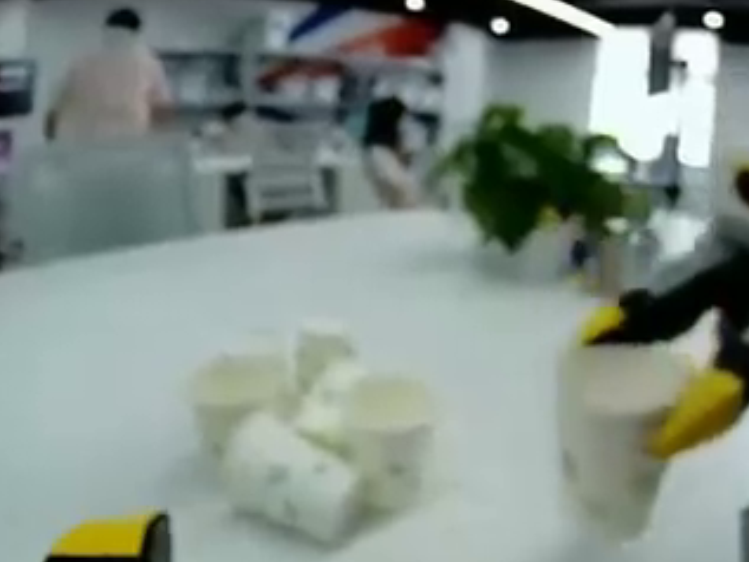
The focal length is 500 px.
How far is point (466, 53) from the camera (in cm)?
619.0
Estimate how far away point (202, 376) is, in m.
0.35
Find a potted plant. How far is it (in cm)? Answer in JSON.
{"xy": [537, 194], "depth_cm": 81.0}
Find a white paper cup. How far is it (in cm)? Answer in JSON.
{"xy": [388, 407], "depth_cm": 33.5}
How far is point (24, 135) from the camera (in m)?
2.78
